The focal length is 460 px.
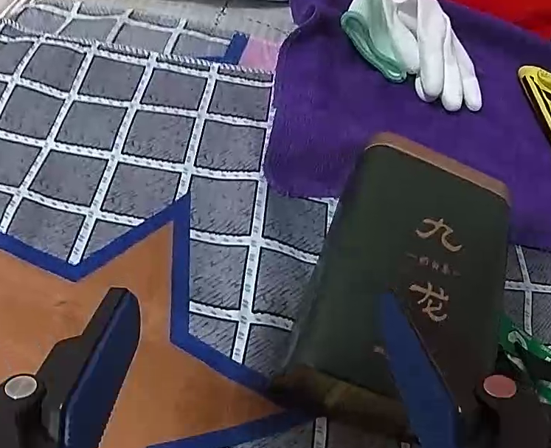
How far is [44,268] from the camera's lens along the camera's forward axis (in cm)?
19.9

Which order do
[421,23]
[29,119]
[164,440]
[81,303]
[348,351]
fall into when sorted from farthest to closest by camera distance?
[421,23], [29,119], [81,303], [164,440], [348,351]

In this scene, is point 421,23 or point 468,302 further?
point 421,23

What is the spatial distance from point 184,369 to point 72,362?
11.6cm

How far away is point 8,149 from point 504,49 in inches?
16.06

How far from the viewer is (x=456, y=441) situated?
0.230 ft

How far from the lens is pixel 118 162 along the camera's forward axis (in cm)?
24.1

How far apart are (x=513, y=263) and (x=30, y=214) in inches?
11.06

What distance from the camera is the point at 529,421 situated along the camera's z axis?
2.64 inches

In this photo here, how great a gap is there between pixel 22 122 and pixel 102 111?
0.051 m

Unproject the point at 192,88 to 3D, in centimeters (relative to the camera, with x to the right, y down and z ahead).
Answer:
(-5.3, -8.6, 27.8)

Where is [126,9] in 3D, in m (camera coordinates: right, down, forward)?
(-0.112, -0.159, 0.300)

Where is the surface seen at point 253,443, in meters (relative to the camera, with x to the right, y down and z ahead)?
(-0.009, 0.097, 0.183)

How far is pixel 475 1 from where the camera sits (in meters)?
0.346

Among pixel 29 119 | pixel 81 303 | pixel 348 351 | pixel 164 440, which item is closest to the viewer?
pixel 348 351

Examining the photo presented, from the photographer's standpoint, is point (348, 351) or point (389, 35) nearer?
point (348, 351)

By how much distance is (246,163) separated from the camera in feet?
0.830

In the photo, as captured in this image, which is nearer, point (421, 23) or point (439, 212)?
point (439, 212)

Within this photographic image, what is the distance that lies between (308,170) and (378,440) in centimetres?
14.1

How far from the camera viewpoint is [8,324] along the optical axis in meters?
0.182

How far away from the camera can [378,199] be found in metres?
0.185

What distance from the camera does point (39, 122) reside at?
9.58 inches

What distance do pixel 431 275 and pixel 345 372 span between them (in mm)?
53
